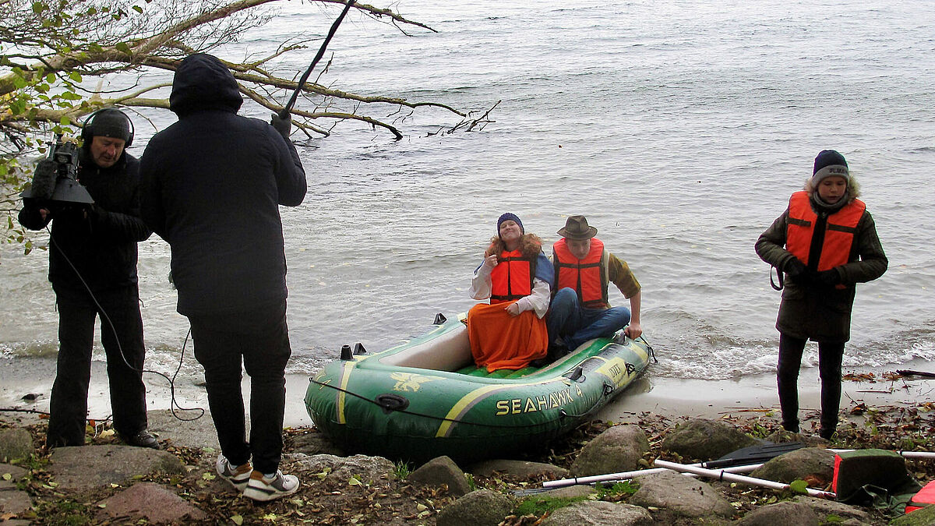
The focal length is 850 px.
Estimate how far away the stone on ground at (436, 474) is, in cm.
409.4
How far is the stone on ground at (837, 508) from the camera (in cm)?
339.8
